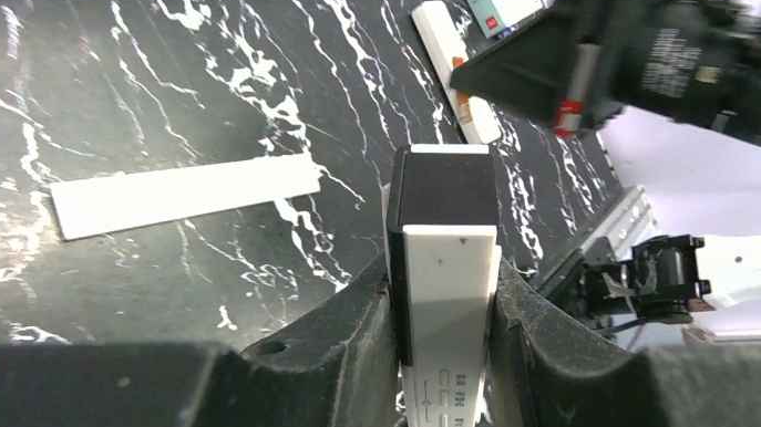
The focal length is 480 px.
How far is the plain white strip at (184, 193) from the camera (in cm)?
27.7
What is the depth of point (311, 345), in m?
0.074
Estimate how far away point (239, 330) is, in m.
0.286
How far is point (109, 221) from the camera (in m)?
0.249
